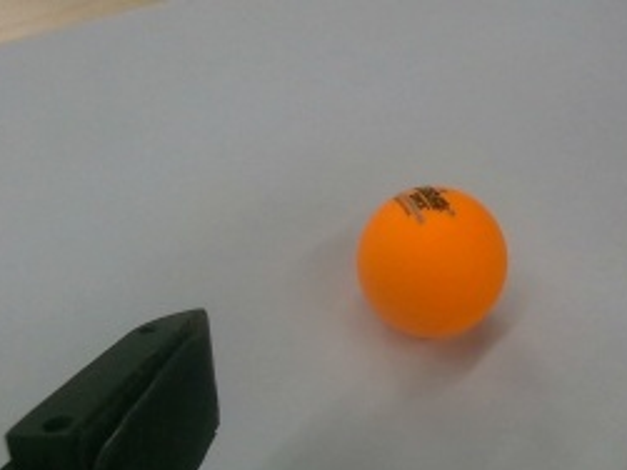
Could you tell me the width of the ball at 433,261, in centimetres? About 3.8 centimetres
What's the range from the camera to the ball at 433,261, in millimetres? About 130 millimetres
